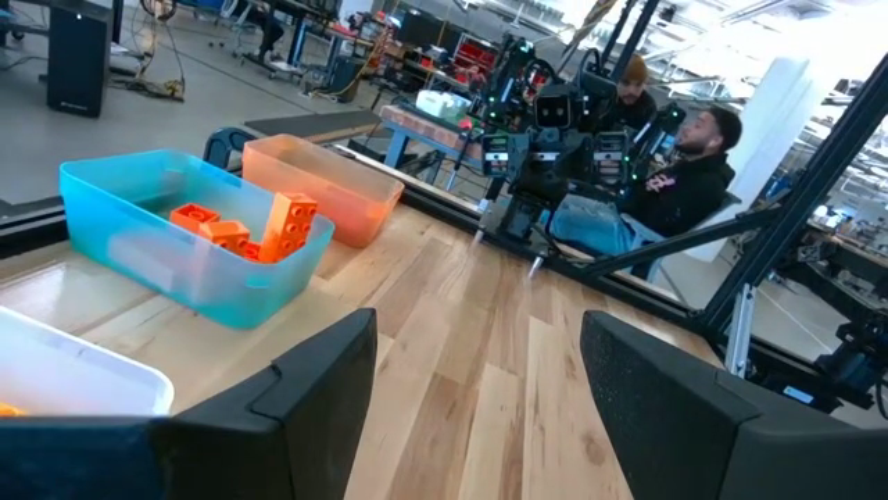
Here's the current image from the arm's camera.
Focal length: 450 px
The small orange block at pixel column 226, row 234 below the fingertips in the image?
no

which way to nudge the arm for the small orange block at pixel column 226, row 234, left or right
left

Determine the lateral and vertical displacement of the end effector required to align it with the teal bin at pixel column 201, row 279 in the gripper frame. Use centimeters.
19.4 to the left, 7.7 down

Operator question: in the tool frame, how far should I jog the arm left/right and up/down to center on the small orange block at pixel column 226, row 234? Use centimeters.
17.9 to the left, 4.7 down

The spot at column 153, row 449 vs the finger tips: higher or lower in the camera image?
lower

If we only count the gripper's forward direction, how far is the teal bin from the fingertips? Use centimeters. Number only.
21.0

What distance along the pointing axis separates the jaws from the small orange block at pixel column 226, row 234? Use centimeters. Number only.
23.0

